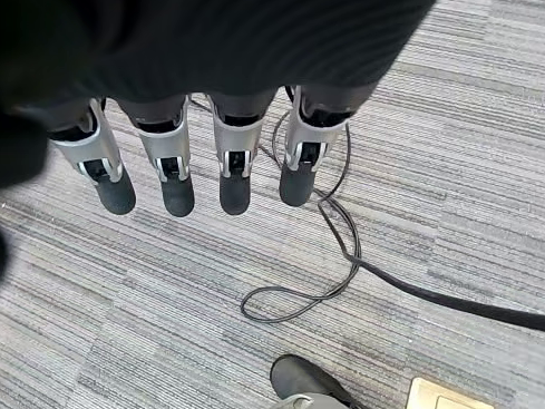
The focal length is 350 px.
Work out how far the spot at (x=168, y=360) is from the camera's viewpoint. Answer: approximately 23.5 inches
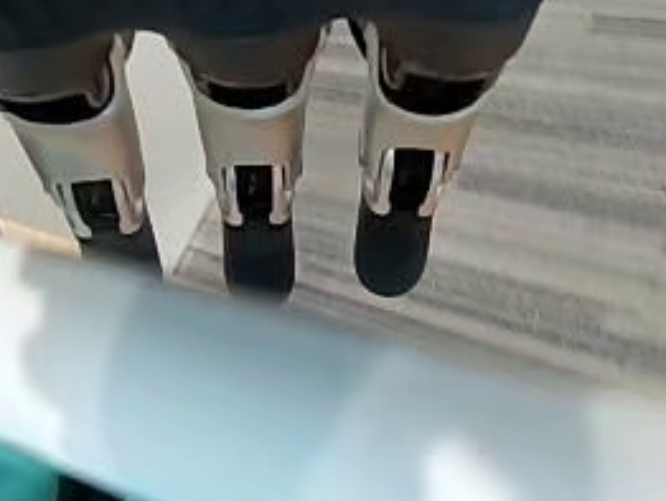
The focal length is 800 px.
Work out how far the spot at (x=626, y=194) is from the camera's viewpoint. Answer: approximately 26.5 inches
